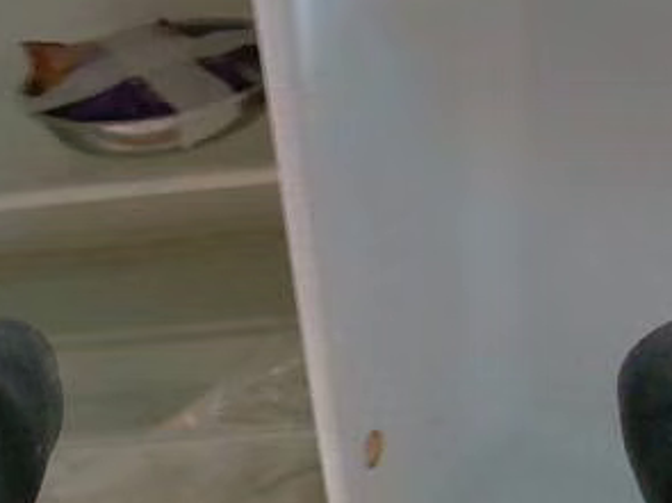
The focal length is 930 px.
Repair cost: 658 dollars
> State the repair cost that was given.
The repair cost is 658 dollars.
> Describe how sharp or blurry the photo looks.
The photo looks soft and somewhat blurry, with little fine detail.
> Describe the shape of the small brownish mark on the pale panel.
The mark is a small upright oval.
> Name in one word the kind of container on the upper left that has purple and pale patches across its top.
Bowl
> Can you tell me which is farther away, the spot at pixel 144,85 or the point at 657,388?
spot at pixel 144,85
